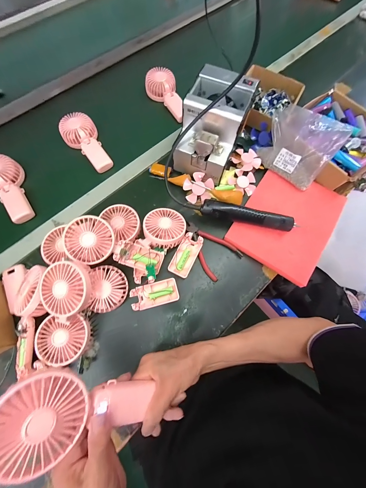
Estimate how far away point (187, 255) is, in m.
0.427
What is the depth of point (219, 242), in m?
0.445
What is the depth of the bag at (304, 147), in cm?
46.7
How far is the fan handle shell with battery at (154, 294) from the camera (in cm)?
41.1
